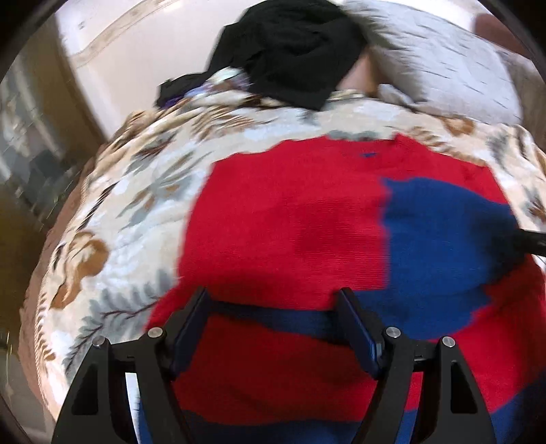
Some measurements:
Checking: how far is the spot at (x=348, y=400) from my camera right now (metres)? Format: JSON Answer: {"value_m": 0.09}
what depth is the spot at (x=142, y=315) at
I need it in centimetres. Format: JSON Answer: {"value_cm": 15}
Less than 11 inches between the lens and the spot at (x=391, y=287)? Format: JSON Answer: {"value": true}
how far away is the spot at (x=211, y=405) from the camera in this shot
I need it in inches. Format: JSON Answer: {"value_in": 4}
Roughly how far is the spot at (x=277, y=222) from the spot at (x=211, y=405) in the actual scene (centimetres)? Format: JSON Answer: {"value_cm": 14}
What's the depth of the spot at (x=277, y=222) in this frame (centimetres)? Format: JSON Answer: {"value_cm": 16}
